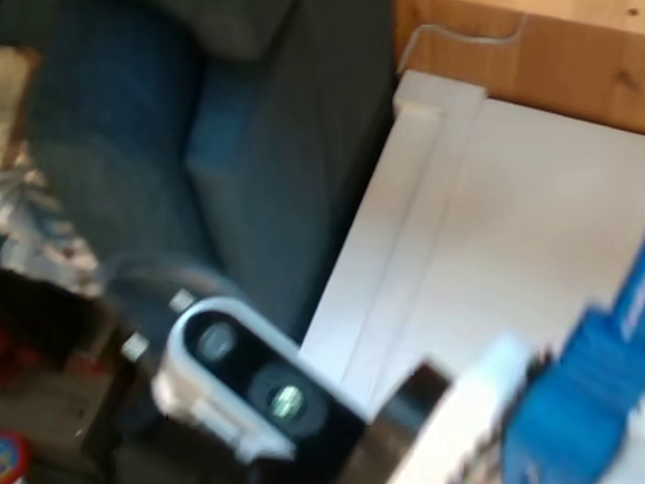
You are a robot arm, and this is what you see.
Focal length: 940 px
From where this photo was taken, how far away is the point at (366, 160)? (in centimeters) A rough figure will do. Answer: 195
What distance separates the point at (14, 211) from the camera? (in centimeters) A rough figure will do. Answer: 165
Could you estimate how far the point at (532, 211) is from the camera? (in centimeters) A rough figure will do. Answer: 191
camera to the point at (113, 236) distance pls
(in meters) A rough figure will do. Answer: 1.20
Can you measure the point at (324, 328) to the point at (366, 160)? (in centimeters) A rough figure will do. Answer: 37
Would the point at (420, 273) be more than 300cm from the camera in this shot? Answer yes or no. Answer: no
